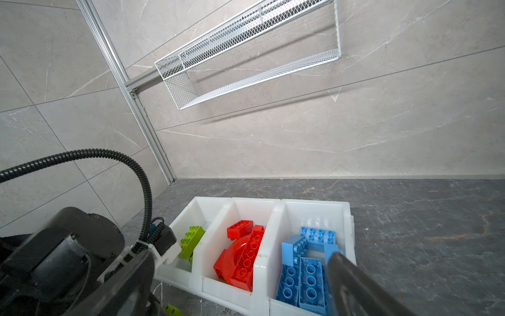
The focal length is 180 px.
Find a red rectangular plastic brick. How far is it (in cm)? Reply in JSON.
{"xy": [241, 229], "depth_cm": 36.9}
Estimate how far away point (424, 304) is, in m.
0.23
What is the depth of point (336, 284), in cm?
8.6
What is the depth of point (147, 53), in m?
0.63
